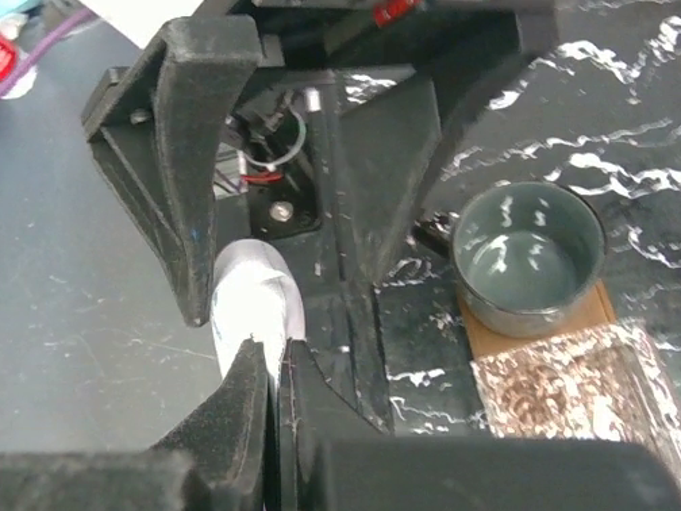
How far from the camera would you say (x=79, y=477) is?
3.0cm

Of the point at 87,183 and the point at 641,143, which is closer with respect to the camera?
the point at 641,143

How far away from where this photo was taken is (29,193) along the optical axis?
2.147 feet

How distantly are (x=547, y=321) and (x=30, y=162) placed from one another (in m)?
0.597

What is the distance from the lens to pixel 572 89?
522mm

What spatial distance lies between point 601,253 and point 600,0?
298mm

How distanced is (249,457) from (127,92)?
0.128 metres

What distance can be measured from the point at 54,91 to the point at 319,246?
41.7cm

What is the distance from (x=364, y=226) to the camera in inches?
10.35

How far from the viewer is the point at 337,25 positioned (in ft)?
0.634

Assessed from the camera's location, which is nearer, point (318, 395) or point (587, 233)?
point (318, 395)

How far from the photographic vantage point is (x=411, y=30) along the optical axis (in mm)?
184

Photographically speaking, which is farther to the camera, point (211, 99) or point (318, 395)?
point (211, 99)

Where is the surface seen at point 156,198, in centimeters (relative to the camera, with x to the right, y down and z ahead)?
(-6.4, -2.0, 19.7)

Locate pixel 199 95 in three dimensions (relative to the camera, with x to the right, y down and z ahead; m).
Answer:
(-0.035, -0.040, 0.143)

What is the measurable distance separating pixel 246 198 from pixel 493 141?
233 millimetres

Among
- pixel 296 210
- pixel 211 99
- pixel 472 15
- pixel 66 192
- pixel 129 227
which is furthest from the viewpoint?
pixel 66 192

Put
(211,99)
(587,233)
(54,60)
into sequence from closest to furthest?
(211,99) < (587,233) < (54,60)

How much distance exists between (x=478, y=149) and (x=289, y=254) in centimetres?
19.1

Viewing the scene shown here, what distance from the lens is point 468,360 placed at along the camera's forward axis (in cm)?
47.0

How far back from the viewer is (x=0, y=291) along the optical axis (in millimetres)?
619

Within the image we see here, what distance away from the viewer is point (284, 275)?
7.28 inches

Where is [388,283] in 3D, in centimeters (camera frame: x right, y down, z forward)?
(4.0, 2.4, 50.7)
